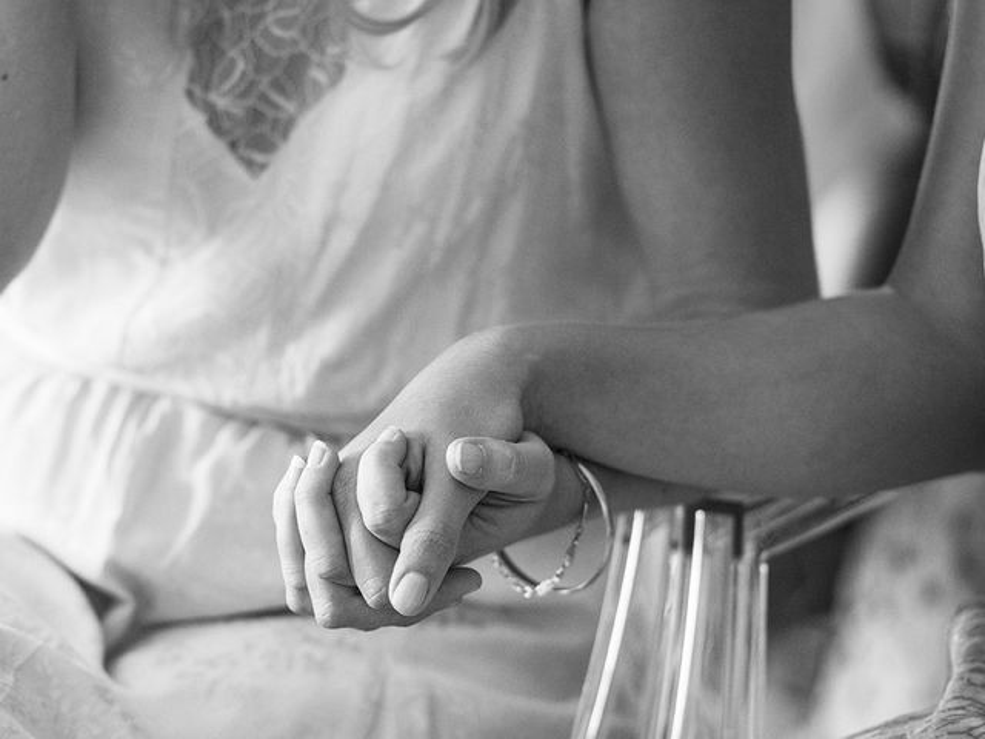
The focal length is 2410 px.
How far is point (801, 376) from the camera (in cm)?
96.9
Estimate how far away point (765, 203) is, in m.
1.03
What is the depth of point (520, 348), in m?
0.92
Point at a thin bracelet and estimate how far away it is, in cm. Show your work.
Location: (568, 558)
Opposite edges: (527, 598), (602, 490)
Span in pixels = sqrt((602 - 527)**2 + (598 - 490)**2) = 131 px
Actual span ~ 5.2 cm
Distance = focal length * actual span / span in pixels = 2410 * 5.2 / 131 = 95.7 cm
